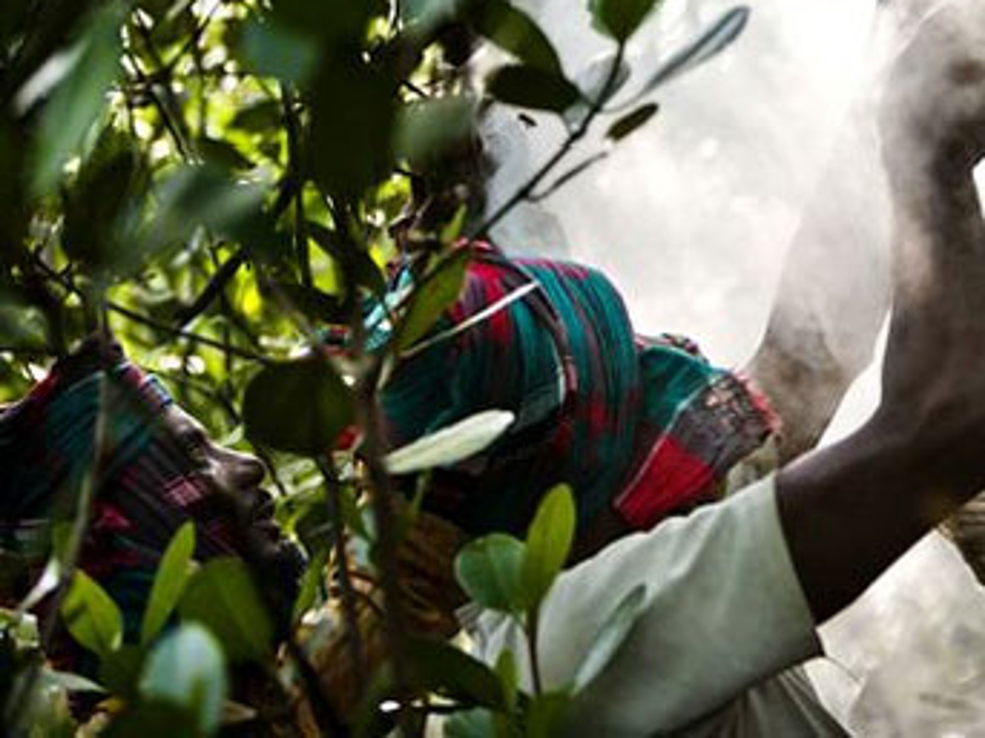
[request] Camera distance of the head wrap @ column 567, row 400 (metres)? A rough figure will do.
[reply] 2.59 metres
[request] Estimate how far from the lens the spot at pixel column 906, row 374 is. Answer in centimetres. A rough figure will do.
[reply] 233 centimetres
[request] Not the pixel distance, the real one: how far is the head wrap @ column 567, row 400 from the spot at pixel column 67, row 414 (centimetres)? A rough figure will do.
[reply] 38 centimetres
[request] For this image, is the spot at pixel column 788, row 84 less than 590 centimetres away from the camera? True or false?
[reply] true
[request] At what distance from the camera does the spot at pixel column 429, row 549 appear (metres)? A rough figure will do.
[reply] 2.53 metres
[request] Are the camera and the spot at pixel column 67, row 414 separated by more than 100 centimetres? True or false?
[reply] true
